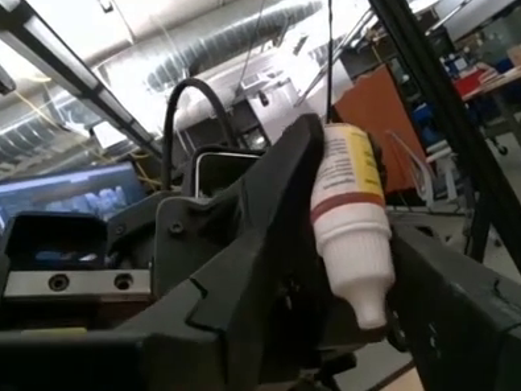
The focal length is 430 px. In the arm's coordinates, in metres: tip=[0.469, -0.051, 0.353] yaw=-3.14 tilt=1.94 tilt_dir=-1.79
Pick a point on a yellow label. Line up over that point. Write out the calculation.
Yellow label: at (367, 168)
Spot straight below the gripper: (325, 236)
Error right in the image ≈ 0.016 m
Error up in the image ≈ -0.009 m (as if seen from straight overhead; perspective puts the point's pixel above the landing spot)
Image right, in the arm's axes = (cos(yaw), sin(yaw)) = (cos(-3.14), sin(-3.14)) = (-1.000, -0.002)
Image up, in the arm's axes = (-sin(yaw), cos(yaw)) = (0.002, -1.000)
Move = error right × image right + error up × image up = 0.016 × (-1.000, -0.002) + (-0.009) × (0.002, -1.000) = (-0.016, 0.009) m
New position = tip + move = (0.469, -0.051) + (-0.016, 0.009) = (0.453, -0.042) m
Distance to move = √((-0.016)² + 0.009²) = 0.018 m
Already lined up (within 0.02 m)? 0.018 < 0.02, so yes
